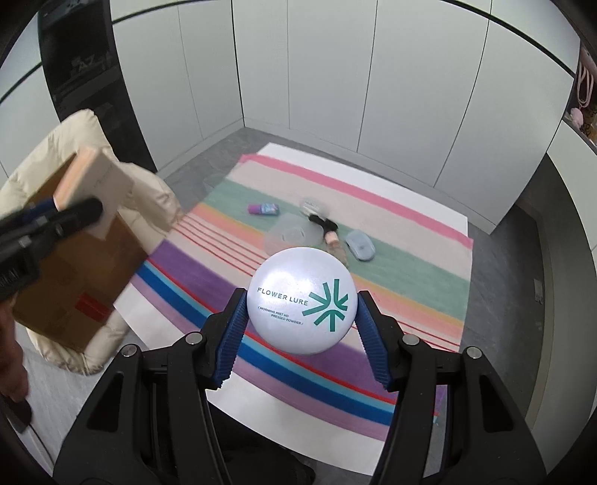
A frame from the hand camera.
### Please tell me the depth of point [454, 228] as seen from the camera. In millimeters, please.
Approximately 409 millimeters.

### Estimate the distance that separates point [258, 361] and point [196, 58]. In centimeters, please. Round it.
Somewhere around 143 centimeters.

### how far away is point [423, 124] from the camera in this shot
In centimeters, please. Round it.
Around 85 centimeters.

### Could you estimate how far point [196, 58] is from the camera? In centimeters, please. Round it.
92 centimeters from the camera.

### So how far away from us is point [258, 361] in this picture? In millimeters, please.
273 millimeters or so.

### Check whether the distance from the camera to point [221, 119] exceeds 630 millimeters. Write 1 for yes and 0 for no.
1

